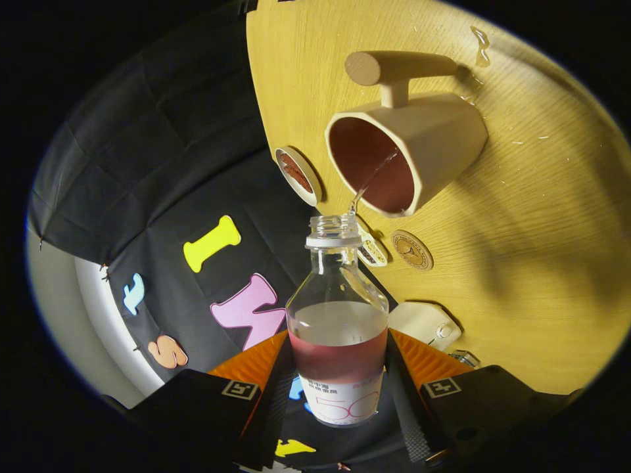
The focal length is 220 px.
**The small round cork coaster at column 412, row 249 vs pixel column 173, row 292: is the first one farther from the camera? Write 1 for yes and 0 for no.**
0

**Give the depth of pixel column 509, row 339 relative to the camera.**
8.1 in.

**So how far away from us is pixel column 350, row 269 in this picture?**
4.5 in.

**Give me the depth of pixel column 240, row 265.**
32.6 in.

